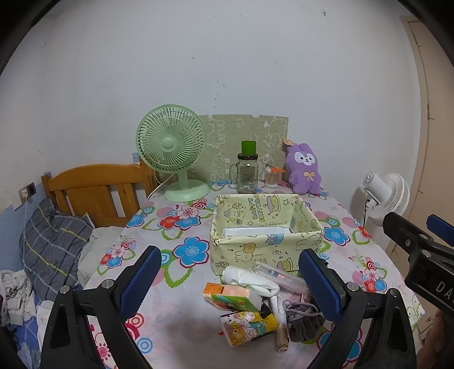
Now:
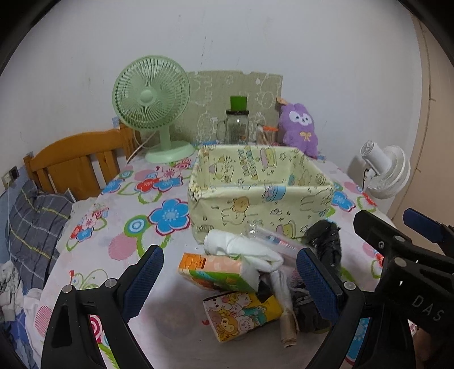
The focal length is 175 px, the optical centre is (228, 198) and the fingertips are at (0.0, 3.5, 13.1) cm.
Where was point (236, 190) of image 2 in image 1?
[247, 237]
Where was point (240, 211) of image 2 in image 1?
[249, 252]
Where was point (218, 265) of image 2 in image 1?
[233, 291]
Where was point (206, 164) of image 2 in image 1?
[221, 210]
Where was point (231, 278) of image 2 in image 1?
[241, 300]
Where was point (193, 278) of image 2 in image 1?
[213, 301]
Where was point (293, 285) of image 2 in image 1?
[287, 306]
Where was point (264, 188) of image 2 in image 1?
[267, 236]
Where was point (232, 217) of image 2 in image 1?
[242, 256]
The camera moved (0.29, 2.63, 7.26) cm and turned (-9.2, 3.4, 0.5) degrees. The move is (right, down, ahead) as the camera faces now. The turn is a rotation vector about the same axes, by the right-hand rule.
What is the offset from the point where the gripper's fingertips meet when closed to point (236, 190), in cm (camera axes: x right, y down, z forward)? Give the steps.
In image 1: (247, 237)
Lens distortion: too large to triangulate
Depth ≈ 19.5 cm
Right of the camera = (x - centre x) * depth / focal length = (236 - 228) * 19.5 / 175 = 0.9 cm
Down from the camera = (y - centre y) * depth / focal length = (190 - 198) * 19.5 / 175 = -0.9 cm
From the fingertips = (right, down, depth) - fingertips = (0.9, -0.9, 19.5) - (0.0, 3.5, 13.1) = (0.9, -4.4, 6.4) cm
If I closed now, would that point be between the fingertips? no
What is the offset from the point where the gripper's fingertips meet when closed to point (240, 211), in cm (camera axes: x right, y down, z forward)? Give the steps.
In image 1: (249, 252)
Lens distortion: too large to triangulate
Depth ≈ 21.4 cm
Right of the camera = (x - centre x) * depth / focal length = (240 - 228) * 21.4 / 175 = 1.5 cm
Down from the camera = (y - centre y) * depth / focal length = (211 - 198) * 21.4 / 175 = 1.6 cm
From the fingertips = (right, down, depth) - fingertips = (1.5, 1.6, 21.4) - (0.0, 3.5, 13.1) = (1.5, -1.9, 8.3) cm
If I closed now, would that point be between the fingertips? no
